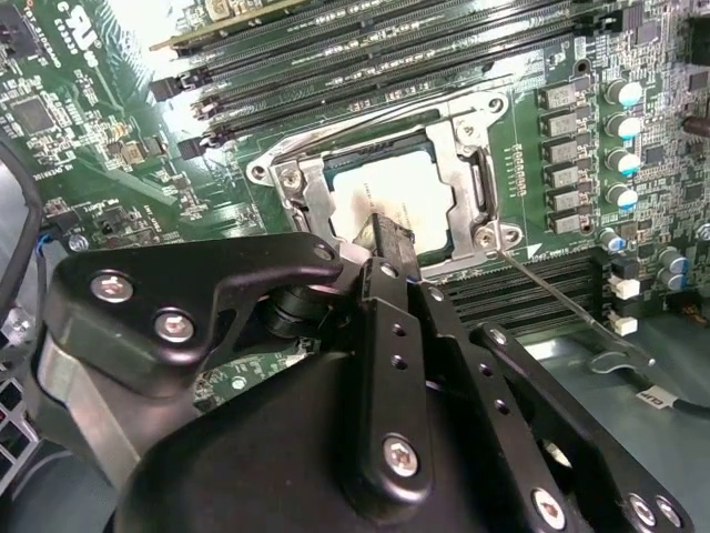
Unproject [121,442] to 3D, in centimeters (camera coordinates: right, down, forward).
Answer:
(-3.3, 2.6, 6.2)

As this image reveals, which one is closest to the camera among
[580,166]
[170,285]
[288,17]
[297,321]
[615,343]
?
[170,285]

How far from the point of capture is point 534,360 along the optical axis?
11.6 centimetres

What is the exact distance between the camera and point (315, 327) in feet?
0.368

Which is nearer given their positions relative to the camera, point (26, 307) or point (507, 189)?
point (507, 189)

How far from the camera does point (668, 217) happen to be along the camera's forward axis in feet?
0.616

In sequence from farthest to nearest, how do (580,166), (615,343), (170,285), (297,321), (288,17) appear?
1. (615,343)
2. (580,166)
3. (288,17)
4. (297,321)
5. (170,285)

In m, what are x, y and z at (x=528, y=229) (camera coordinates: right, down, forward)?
(0.076, -0.015, 0.190)

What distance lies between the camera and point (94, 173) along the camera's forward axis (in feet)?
0.583

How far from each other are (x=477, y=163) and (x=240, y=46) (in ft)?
0.324

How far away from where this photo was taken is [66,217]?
7.35 inches

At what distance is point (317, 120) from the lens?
0.166 meters

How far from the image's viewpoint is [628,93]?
0.155 metres

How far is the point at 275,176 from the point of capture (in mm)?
174

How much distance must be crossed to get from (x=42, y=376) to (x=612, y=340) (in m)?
0.223

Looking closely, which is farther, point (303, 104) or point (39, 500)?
point (39, 500)

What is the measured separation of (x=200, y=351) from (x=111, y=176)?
0.464 feet

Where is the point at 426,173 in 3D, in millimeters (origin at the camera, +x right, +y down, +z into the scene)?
(28, -35, 170)

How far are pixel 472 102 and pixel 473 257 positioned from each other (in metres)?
0.066

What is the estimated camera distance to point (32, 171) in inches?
6.97

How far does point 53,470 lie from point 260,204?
19.6 cm

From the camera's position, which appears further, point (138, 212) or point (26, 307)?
point (26, 307)

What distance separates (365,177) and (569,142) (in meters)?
0.078
